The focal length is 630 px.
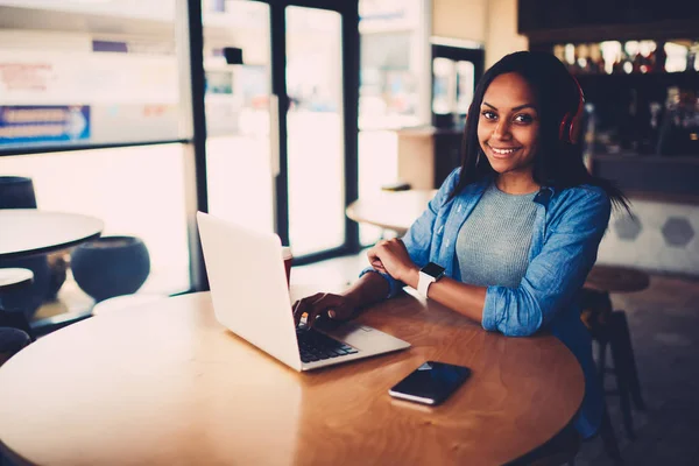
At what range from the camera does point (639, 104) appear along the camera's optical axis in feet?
17.8

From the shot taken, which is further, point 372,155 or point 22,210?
point 372,155

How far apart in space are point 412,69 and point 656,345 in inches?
144

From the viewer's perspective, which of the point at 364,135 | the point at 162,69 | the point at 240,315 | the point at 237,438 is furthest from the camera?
the point at 364,135

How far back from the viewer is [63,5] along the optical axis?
11.3ft

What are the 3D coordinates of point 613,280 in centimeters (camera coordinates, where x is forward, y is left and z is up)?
(285, -119, -21)

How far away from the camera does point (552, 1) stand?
209 inches

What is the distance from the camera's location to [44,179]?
3.47 metres

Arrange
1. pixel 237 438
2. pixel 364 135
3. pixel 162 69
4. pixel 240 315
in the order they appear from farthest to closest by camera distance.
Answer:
pixel 364 135 > pixel 162 69 > pixel 240 315 > pixel 237 438

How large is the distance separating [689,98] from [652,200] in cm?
96

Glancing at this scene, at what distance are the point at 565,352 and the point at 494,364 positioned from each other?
0.16m

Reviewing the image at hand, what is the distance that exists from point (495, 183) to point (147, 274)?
8.71 feet

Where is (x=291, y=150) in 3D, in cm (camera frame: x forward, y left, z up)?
(505, 46, 66)

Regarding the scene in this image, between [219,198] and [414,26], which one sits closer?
[219,198]

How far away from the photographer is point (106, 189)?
3.84 metres

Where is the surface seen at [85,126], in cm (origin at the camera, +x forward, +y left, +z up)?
(359, 150, 61)

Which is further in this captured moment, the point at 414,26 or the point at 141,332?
the point at 414,26

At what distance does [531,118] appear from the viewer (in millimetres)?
1446

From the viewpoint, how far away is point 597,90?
5625mm

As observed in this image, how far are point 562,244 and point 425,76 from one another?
508 centimetres

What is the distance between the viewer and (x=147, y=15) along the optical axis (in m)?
3.82

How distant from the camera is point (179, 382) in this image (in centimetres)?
108

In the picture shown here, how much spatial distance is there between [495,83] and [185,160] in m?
2.99
